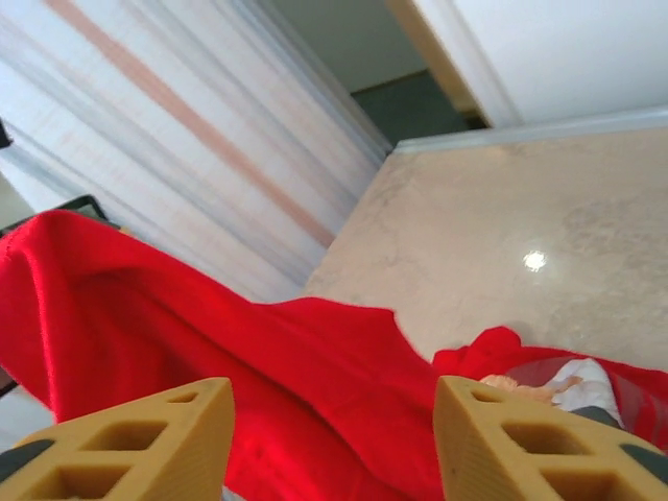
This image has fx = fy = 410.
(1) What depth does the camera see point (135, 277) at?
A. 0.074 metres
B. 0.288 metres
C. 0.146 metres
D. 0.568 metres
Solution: C. 0.146 metres
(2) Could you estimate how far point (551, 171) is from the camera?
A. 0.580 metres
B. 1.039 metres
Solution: A. 0.580 metres
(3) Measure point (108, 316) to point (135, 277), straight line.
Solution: 0.016 metres
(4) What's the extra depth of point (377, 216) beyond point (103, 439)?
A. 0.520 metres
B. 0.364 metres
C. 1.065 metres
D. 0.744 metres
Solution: D. 0.744 metres
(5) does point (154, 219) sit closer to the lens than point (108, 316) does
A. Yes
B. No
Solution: B. No
